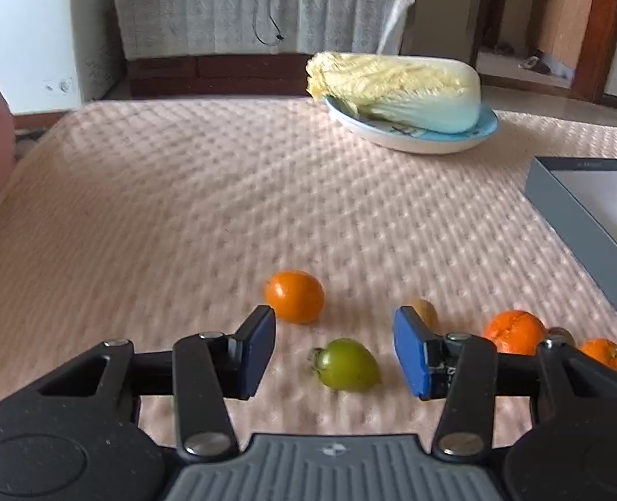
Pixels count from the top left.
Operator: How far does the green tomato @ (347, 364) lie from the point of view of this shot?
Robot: Approximately 21.0 cm.
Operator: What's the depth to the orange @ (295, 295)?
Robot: Approximately 24.4 cm.
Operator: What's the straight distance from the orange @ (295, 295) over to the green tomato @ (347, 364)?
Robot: Approximately 5.3 cm.
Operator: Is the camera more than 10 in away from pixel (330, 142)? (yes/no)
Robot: Yes.
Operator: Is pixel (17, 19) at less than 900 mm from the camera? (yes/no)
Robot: No.
